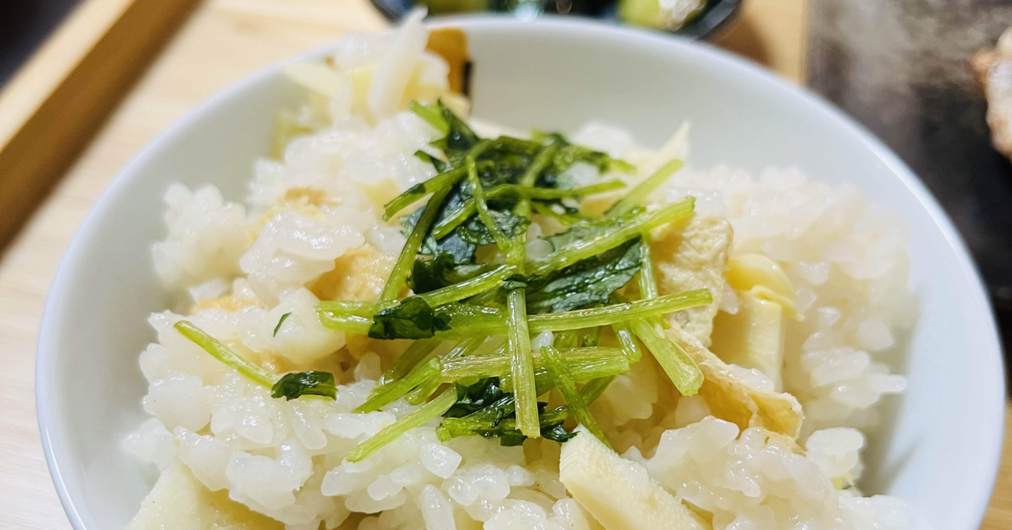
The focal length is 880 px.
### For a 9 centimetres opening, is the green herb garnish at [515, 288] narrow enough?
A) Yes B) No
A

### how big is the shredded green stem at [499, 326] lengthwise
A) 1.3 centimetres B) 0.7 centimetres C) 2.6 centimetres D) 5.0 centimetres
D

